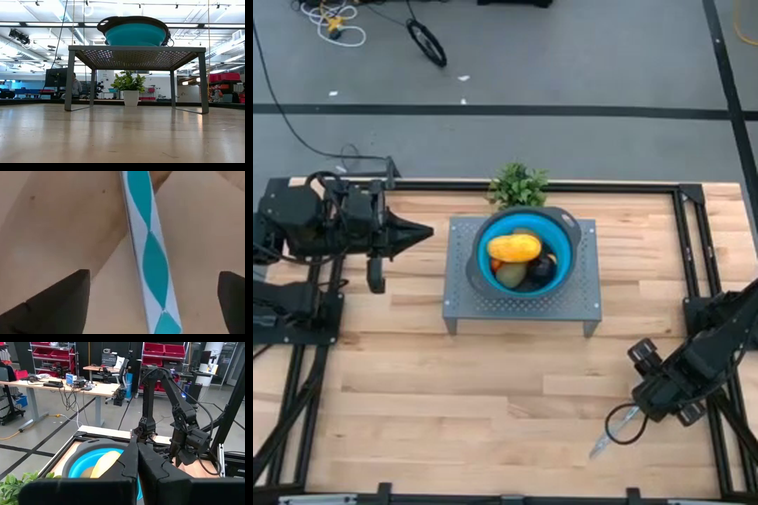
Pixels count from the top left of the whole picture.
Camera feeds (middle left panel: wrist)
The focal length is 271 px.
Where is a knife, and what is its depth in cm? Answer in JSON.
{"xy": [142, 215], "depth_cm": 10.4}
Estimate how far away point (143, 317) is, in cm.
12.9
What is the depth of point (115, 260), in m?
0.120
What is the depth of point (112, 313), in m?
0.128
